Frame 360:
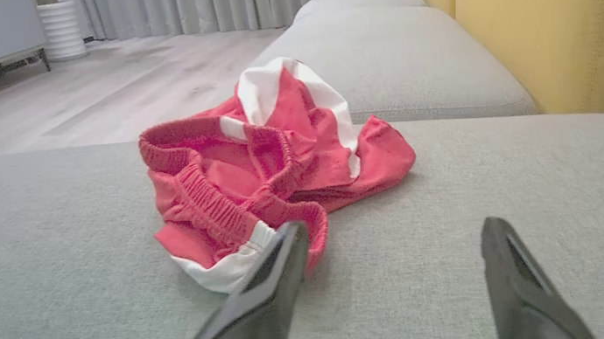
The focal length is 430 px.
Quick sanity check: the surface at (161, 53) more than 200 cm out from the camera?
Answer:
Yes.
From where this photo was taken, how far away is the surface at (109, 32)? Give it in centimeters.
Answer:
Approximately 393.6 cm.
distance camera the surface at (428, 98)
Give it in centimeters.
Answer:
Approximately 65.4 cm.
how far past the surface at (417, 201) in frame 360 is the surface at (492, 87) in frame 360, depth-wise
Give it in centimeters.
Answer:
Approximately 36.0 cm.
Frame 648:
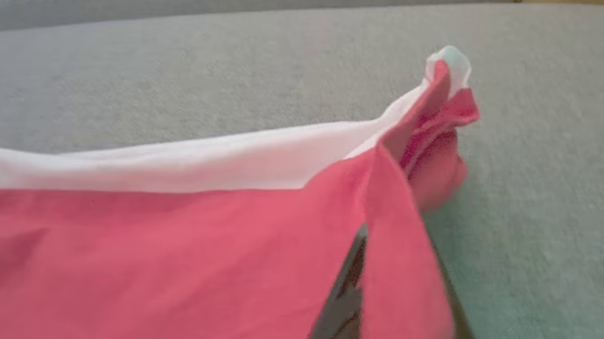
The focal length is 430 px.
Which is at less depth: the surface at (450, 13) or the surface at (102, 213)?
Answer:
The surface at (102, 213).
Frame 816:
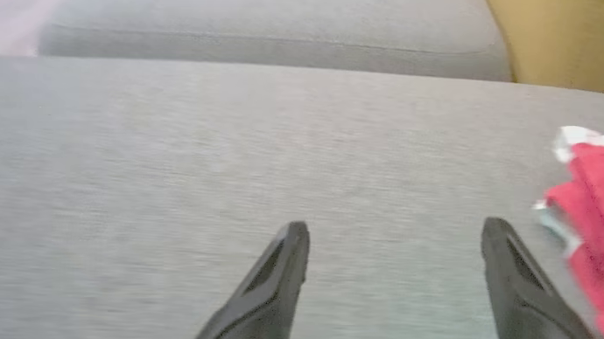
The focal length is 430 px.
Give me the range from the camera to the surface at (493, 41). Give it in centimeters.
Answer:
Approximately 48.9 cm.
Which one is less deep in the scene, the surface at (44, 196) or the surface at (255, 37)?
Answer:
The surface at (44, 196).
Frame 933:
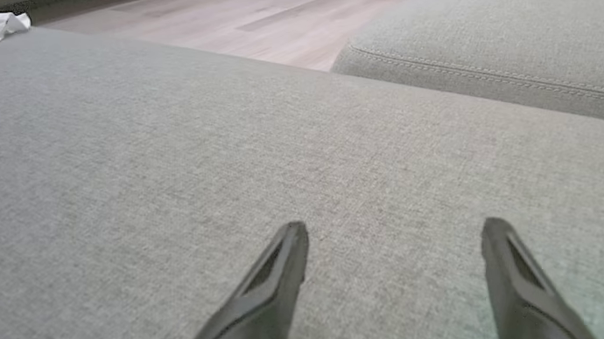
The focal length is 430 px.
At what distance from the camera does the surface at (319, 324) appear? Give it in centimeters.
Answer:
Approximately 10.5 cm.
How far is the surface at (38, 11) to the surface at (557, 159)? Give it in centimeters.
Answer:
Approximately 253.0 cm.
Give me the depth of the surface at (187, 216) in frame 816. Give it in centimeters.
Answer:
Approximately 19.8 cm.
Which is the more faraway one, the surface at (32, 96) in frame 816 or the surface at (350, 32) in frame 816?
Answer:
The surface at (350, 32) in frame 816.
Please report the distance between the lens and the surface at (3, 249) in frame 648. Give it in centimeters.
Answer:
Approximately 19.3 cm.
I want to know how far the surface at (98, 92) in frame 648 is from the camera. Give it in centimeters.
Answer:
Approximately 27.6 cm.
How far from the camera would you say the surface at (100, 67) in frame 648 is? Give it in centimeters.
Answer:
Approximately 29.8 cm.
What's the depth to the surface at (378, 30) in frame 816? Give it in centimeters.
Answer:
Approximately 48.2 cm.
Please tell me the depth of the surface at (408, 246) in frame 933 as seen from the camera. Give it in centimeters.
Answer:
Approximately 12.5 cm.
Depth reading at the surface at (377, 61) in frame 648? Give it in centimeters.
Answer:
Approximately 25.6 cm.
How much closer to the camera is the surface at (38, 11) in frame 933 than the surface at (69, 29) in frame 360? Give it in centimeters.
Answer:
101.8 cm.
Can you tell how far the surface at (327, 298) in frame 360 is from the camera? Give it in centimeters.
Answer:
Approximately 24.1 cm.
